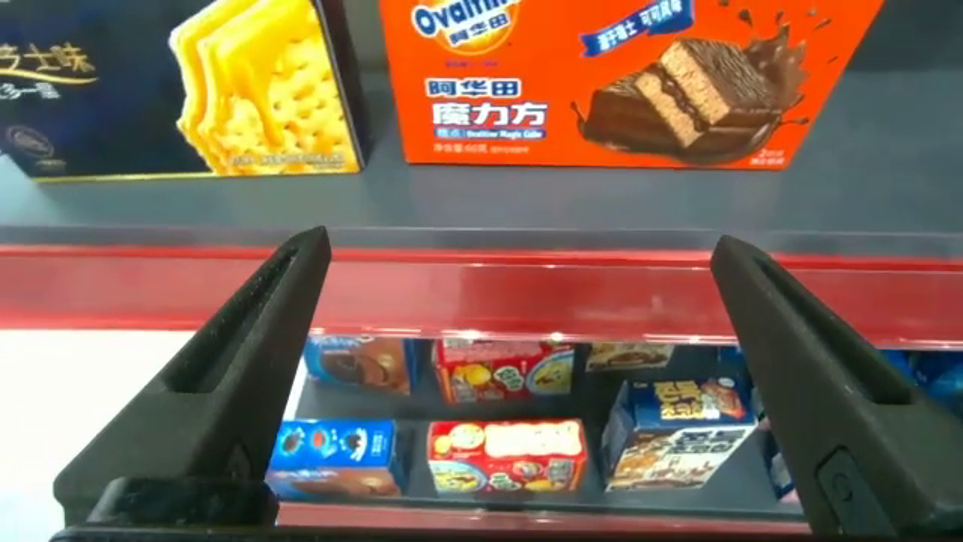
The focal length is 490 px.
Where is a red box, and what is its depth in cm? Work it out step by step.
Position in the image: (489, 456)
Edges: (429, 458), (586, 454)
Apparent size = sqrt((586 - 429)**2 + (458 - 454)**2) = 157 px
Physical size ~ 13.9 cm
Depth = focal length * physical size / apparent size = 490 * 13.9 / 157 = 43.4 cm
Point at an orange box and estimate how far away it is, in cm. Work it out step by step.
Position in the image: (623, 83)
Edges: (393, 84), (832, 84)
Apparent size = 832 - 393 = 439 px
Physical size ~ 16.2 cm
Depth = focal length * physical size / apparent size = 490 * 16.2 / 439 = 18.1 cm
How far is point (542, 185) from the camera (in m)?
0.207
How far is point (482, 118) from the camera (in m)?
0.198
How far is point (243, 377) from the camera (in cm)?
8.3
